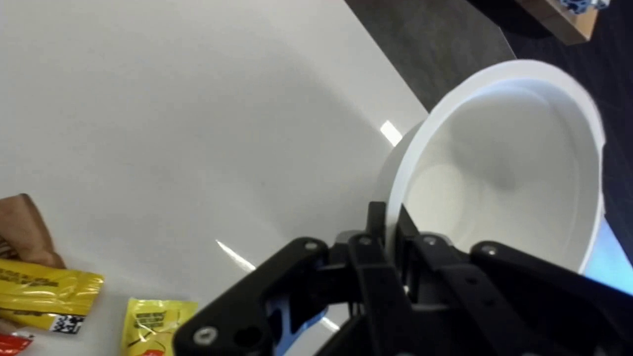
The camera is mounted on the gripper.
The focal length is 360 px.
- For this image, determine the depth of the spot at pixel x=301, y=39.
[a] 382mm
[b] 677mm
[c] 216mm
[d] 122mm
- c
- For this image, determine the depth of the spot at pixel x=171, y=28.
[a] 40mm
[b] 86mm
[c] 183mm
- c
- For this image, determine the depth of the spot at pixel x=484, y=245.
[a] 191mm
[b] 125mm
- b
- For this image, determine the depth of the spot at pixel x=245, y=240.
[a] 67mm
[b] 118mm
[c] 209mm
- c
- For this image, determine the depth of the spot at pixel x=460, y=253.
[a] 89mm
[b] 45mm
[c] 126mm
[d] 63mm
- c
- For this image, determine the depth of the spot at pixel x=65, y=16.
[a] 399mm
[b] 255mm
[c] 104mm
[d] 163mm
- d
